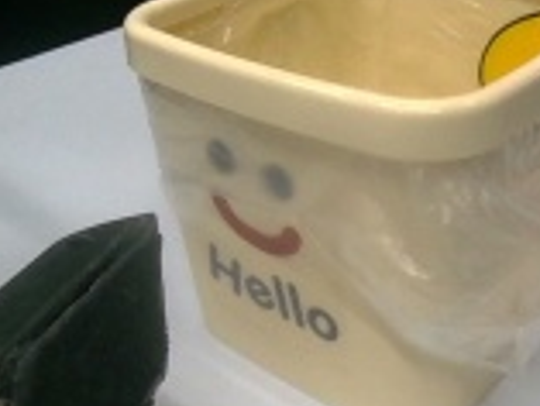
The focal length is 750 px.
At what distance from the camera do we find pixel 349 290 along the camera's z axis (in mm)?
258

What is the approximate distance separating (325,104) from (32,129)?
381 mm

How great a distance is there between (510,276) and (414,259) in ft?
0.116

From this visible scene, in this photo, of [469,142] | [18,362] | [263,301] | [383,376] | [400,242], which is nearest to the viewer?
[18,362]

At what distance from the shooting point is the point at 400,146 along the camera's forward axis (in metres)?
0.211

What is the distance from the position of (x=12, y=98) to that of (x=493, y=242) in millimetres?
471

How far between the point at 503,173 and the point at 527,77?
30 mm

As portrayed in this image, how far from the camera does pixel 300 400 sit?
31.3 cm

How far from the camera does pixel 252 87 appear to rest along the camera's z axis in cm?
24.2

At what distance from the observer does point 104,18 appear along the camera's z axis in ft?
3.598

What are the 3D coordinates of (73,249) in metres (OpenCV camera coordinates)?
(-0.022, 0.005, 0.089)

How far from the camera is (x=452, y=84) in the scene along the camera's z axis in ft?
1.216

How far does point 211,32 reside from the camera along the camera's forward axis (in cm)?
31.7

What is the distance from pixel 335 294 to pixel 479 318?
0.172 ft

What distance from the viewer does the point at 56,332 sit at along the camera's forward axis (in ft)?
0.244

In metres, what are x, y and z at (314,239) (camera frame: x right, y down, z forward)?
(0.016, 0.012, 0.257)

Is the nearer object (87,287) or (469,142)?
(87,287)

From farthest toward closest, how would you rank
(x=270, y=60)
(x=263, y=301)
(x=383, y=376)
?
1. (x=270, y=60)
2. (x=263, y=301)
3. (x=383, y=376)

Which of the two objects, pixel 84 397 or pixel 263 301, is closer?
pixel 84 397

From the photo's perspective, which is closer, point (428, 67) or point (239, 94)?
point (239, 94)

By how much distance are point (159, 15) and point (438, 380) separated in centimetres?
17.4

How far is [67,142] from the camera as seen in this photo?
53.7cm

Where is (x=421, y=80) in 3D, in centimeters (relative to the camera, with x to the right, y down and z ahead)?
(7.9, -6.3, 38.0)
